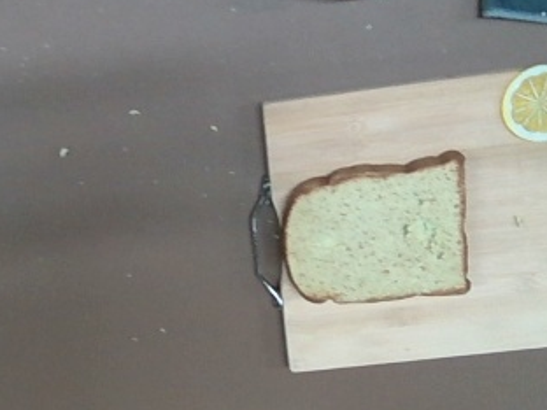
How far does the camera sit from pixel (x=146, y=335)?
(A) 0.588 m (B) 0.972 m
(A)
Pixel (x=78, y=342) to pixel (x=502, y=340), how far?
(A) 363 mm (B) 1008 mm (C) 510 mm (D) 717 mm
(A)
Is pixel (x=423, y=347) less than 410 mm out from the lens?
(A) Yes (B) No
(B)
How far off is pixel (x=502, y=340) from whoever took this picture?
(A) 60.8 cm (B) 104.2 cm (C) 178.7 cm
(A)
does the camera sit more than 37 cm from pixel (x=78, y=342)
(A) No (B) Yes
(B)
